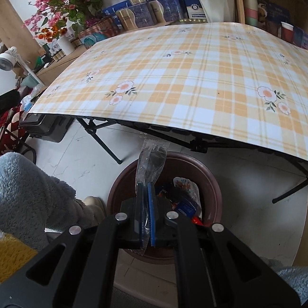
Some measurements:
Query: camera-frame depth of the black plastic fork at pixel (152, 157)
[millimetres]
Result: It's about 149 millimetres away.
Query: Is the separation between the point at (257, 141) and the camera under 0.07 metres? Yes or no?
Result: No.
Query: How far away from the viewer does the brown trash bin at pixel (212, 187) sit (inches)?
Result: The brown trash bin at pixel (212, 187) sits about 11.4 inches away.
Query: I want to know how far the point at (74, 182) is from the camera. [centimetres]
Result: It's 80.4 centimetres away.
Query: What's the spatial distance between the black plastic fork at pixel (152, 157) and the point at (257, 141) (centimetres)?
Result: That's roughly 13.3 centimetres.
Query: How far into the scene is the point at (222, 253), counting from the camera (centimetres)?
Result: Estimated at 5.0 centimetres.
